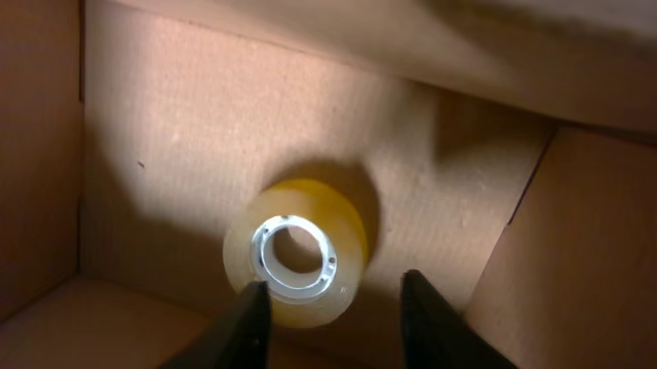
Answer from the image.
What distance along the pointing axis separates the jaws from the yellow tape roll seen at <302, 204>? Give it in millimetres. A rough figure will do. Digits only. 40
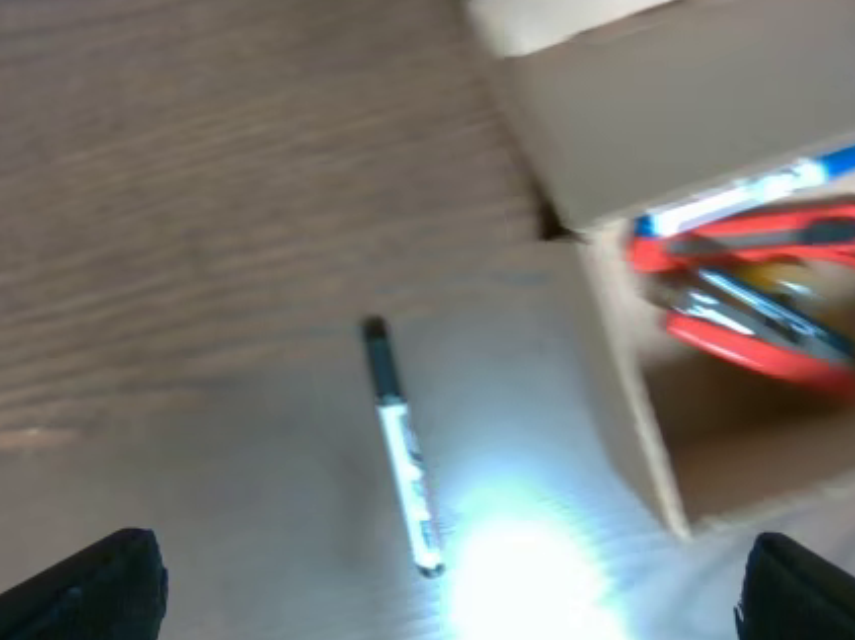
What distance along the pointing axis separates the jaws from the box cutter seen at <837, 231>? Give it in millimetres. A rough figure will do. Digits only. 267
